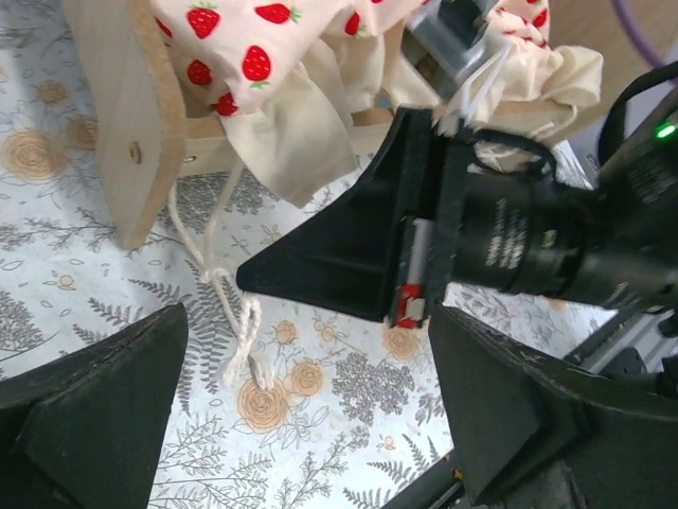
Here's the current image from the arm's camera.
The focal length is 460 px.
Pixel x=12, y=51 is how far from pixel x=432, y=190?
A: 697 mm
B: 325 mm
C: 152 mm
B: 325 mm
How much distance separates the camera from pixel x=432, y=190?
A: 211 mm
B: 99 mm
A: 211 mm
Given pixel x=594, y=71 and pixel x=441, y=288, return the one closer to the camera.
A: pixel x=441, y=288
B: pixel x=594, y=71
A: pixel x=441, y=288
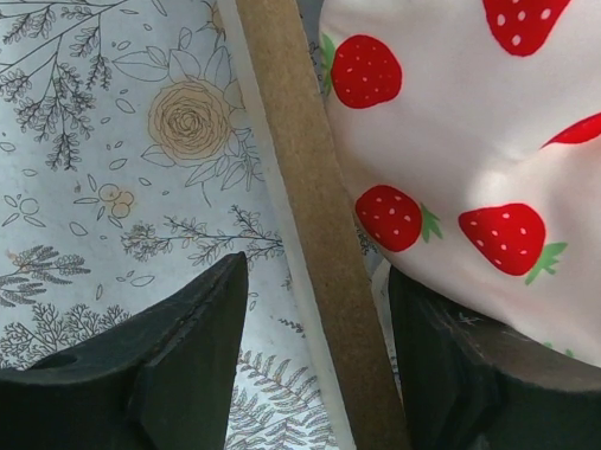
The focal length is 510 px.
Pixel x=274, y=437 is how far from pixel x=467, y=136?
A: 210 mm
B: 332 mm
A: 210 mm
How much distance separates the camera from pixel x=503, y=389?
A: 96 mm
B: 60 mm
B: 60 mm
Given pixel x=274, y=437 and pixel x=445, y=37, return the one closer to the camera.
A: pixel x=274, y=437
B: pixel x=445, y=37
B: pixel x=445, y=37
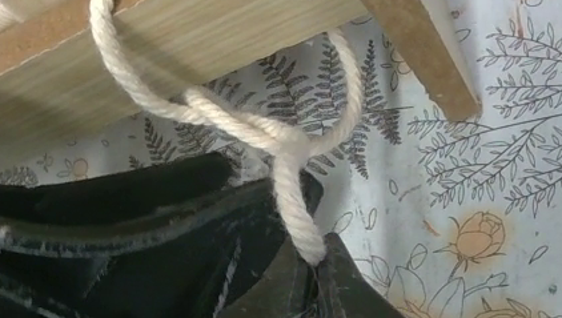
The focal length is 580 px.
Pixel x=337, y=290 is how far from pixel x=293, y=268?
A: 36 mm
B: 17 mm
B: 17 mm
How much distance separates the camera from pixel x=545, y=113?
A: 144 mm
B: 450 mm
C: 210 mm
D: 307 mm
C: 210 mm
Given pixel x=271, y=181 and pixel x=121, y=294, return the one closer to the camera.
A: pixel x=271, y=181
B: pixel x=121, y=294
B: pixel x=121, y=294
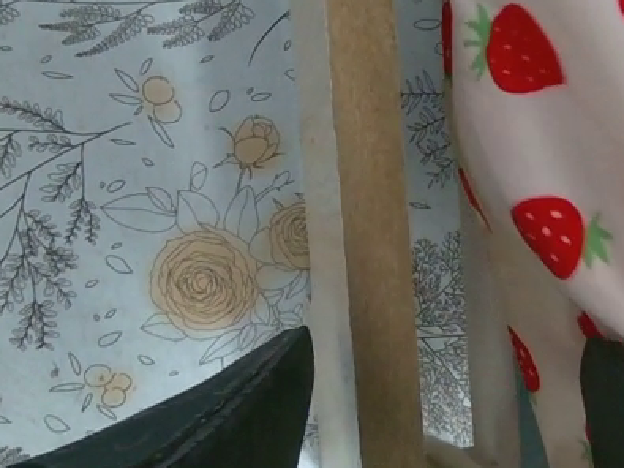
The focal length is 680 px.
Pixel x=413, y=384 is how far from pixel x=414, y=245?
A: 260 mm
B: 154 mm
B: 154 mm
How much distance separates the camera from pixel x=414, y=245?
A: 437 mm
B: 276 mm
B: 276 mm
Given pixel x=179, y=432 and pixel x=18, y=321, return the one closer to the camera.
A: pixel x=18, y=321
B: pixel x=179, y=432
B: pixel x=179, y=432
